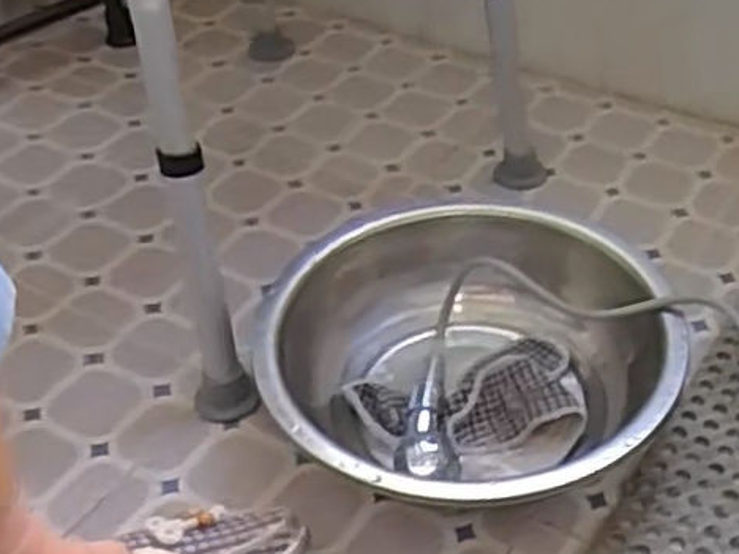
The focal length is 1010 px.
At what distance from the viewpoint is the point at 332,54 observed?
1.32 meters

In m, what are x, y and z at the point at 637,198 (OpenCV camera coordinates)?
(0.284, -0.084, 1.060)

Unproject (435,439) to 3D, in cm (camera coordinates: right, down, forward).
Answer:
(5.1, 12.5, 76.7)

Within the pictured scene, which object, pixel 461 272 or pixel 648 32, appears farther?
pixel 648 32

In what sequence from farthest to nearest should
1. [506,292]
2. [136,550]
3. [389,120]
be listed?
[389,120] → [506,292] → [136,550]

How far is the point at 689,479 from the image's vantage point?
76.4 centimetres

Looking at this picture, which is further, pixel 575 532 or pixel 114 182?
pixel 114 182

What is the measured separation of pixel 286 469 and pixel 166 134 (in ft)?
0.91

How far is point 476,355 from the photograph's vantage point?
89.3 centimetres

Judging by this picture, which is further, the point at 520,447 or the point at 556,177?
the point at 556,177

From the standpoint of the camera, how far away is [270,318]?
0.81 m

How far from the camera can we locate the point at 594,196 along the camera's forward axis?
1.06m

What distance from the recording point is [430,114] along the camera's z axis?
121.5 cm

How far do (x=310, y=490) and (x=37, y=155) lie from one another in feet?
1.95

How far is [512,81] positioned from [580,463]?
1.615ft

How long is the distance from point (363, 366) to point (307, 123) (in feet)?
1.38

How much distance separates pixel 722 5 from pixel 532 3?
0.22 meters

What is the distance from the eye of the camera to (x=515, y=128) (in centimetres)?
107.5

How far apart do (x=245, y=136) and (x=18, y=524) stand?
2.309 feet

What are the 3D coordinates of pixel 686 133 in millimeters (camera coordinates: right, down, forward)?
(365, -165, 1151)

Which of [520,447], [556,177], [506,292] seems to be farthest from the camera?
[556,177]

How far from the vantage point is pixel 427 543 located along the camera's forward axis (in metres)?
0.75

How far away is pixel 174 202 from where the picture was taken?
1.10 m
